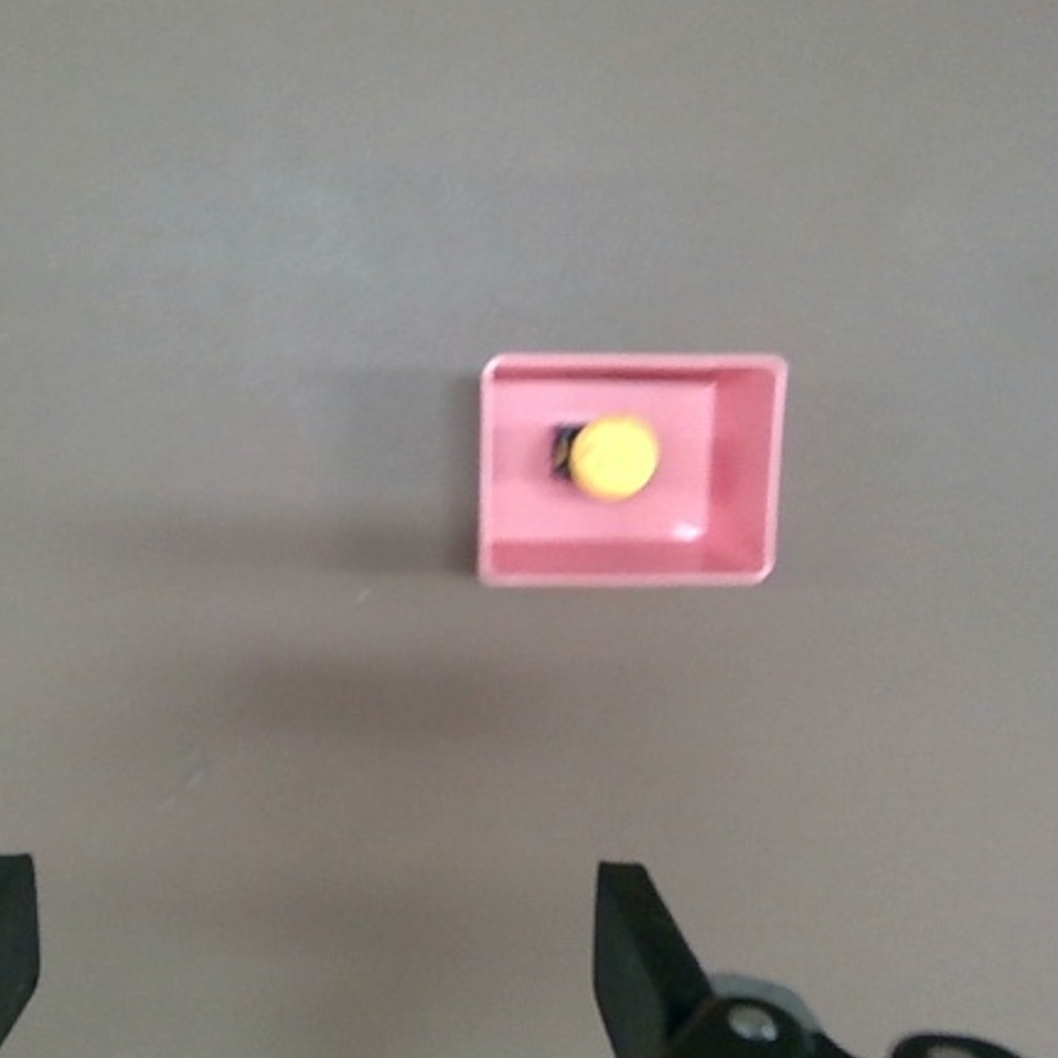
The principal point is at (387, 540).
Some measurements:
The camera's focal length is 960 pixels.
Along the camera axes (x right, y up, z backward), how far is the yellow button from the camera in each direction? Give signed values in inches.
(4.1, 1.5, -17.3)
